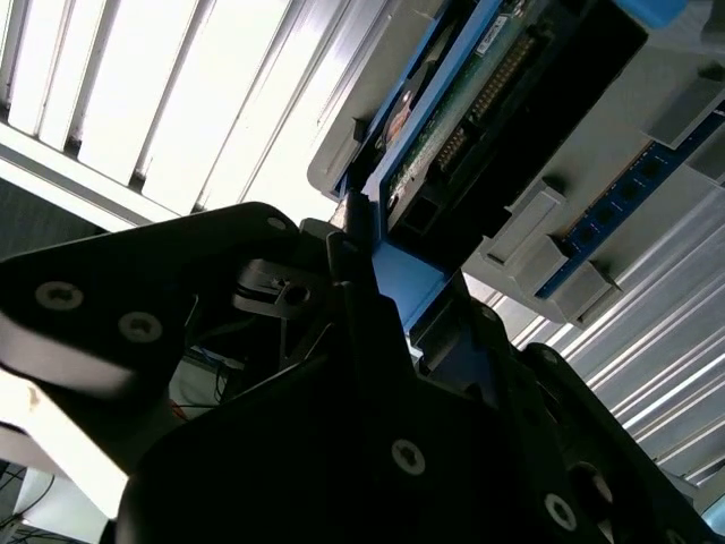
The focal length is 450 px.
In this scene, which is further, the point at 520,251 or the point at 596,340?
the point at 596,340

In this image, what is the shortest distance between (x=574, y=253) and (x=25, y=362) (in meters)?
0.265

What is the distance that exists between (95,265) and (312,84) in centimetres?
19.2

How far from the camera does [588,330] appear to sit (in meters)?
0.321

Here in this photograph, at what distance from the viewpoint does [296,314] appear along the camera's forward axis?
0.107 meters

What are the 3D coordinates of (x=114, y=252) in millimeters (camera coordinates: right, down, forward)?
(-45, -3, 82)

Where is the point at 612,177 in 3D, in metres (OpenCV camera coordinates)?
(0.142, -0.052, 0.252)

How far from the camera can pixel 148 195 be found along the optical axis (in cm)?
27.6

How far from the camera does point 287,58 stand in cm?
23.4

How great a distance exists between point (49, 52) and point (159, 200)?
9.2 centimetres

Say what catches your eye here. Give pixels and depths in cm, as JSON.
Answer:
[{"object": "disk", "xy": [453, 125], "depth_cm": 10.8}]

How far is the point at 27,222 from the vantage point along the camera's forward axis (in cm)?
113.9

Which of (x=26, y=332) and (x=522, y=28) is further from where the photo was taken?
(x=522, y=28)

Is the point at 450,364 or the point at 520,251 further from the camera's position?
the point at 520,251

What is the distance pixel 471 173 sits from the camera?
0.108 meters

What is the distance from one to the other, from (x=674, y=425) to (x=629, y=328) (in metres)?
0.125

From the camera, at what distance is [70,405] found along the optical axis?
0.213 feet

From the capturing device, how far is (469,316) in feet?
0.381
